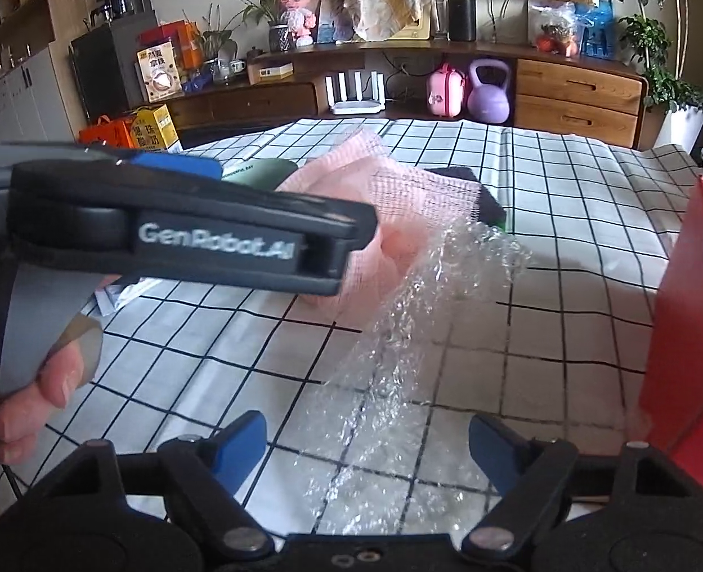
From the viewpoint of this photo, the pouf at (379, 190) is 231 millimeters away.
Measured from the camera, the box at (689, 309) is 158 millimeters away.
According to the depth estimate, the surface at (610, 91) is 1216 millimeters from the camera.
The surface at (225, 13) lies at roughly 1850 millimeters from the camera.
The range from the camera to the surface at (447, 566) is 48 millimeters.
